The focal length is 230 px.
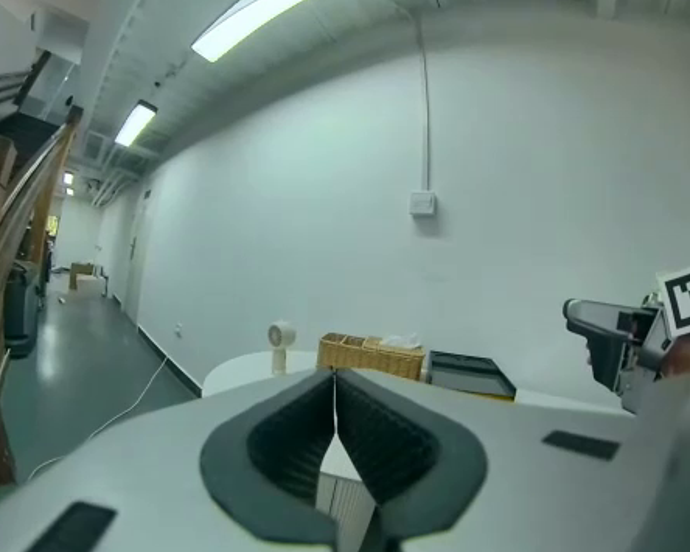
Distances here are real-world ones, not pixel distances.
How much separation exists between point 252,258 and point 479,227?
45.15 inches

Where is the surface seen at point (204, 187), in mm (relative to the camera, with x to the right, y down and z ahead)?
(-1211, -746, 1729)

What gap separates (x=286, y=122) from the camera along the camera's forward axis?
4.173 feet

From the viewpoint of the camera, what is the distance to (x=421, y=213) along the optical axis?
0.80 metres

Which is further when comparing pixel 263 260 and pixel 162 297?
pixel 162 297

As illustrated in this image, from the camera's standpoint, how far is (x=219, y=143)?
5.552ft

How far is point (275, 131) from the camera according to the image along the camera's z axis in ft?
4.32

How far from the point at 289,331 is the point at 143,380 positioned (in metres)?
1.97

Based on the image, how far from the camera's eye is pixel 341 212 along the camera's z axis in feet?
3.35

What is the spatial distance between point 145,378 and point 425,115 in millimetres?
2683

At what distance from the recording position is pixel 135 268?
2660 millimetres

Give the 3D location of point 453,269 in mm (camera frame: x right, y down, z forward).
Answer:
(375, -17, 782)

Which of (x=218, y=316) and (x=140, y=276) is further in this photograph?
(x=140, y=276)

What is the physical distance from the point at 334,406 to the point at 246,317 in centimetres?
131.7

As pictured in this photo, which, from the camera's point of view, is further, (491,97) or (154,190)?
(154,190)

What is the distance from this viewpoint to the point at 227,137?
1636 millimetres

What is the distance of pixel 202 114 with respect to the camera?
6.687 feet

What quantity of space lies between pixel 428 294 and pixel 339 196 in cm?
57.6

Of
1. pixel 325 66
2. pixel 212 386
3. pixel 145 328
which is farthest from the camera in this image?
pixel 145 328

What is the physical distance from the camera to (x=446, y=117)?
0.80 metres

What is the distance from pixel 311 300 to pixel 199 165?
185.4 cm

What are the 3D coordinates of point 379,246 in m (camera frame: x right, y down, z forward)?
(0.139, -0.116, 0.920)

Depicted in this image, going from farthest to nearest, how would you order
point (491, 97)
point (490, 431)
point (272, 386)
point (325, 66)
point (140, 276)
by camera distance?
point (140, 276), point (325, 66), point (491, 97), point (272, 386), point (490, 431)
